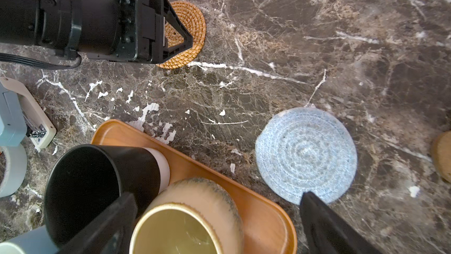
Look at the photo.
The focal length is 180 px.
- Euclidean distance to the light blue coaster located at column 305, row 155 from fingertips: 6.1 inches
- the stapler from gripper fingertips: 14.4 inches
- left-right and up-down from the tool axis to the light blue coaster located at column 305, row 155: 4.2 inches to the right, 2.3 inches down
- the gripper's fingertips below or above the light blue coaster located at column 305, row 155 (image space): below
